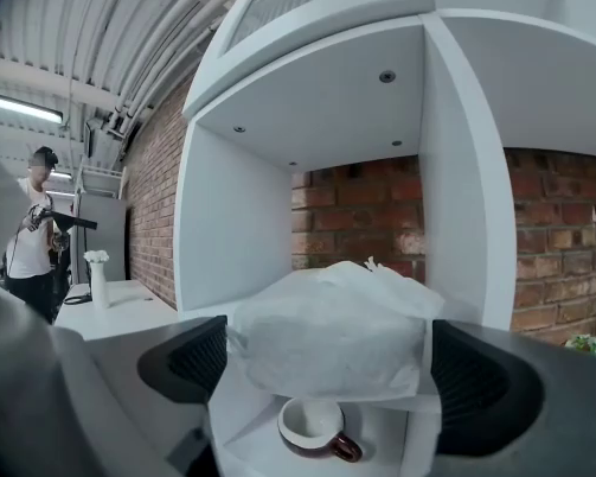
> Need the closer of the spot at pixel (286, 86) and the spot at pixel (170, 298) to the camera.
spot at pixel (286, 86)
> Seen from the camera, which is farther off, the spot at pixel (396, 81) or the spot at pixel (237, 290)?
spot at pixel (237, 290)
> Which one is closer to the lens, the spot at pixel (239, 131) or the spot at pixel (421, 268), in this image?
spot at pixel (239, 131)
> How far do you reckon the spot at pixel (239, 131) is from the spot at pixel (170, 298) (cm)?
109.3
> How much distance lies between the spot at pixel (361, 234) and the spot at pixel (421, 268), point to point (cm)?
14.7
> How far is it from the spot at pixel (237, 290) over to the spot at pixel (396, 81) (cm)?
31.2
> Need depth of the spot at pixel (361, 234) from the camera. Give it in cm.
37.9
